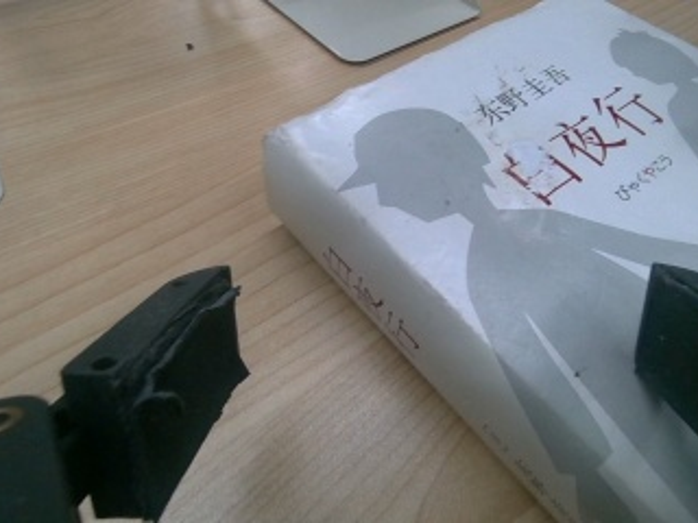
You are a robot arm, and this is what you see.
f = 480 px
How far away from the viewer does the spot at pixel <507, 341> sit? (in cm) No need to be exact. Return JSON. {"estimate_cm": 10}
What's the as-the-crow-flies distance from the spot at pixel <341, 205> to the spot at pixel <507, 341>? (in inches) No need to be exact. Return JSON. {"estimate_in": 2}
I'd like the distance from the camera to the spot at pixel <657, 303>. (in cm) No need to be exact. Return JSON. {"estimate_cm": 8}
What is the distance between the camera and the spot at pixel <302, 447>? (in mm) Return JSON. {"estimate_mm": 127}
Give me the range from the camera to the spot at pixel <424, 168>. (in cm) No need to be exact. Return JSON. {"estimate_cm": 13}
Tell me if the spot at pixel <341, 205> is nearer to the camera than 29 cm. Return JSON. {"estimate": true}
